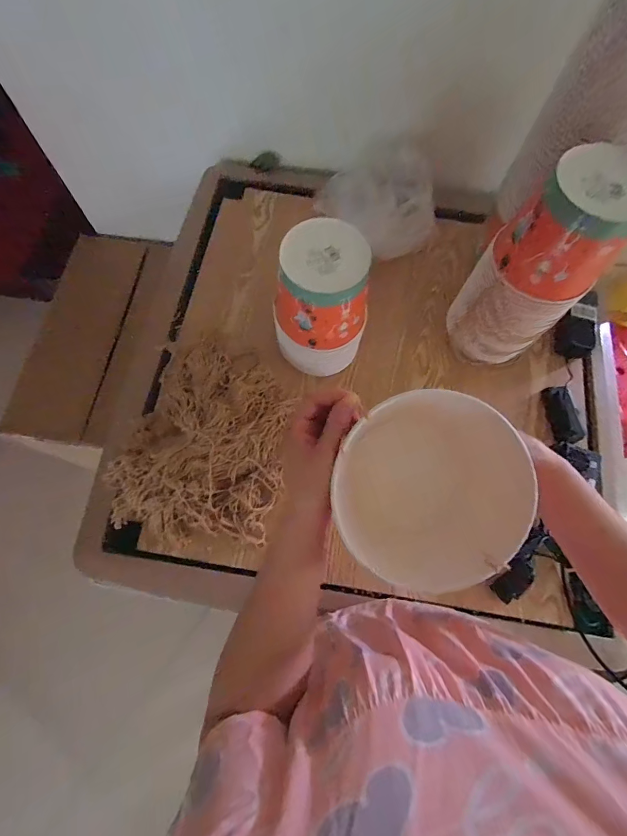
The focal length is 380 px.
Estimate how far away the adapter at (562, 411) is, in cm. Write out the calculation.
Endpoints: (551, 386), (572, 444)
Real size ~ 11.4 cm
Size in the image = sqrt((572 - 551)**2 + (444 - 386)**2) = 62 px
Distance from the camera = focal length * real size / size in the image = 380 * 11.4 / 62 = 69.9 cm
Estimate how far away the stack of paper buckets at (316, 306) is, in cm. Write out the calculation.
Endpoints: (330, 217), (315, 377)
Real size ~ 26.6 cm
Size in the image = sqrt((330 - 315)**2 + (377 - 217)**2) = 161 px
Distance from the camera = focal length * real size / size in the image = 380 * 26.6 / 161 = 62.8 cm
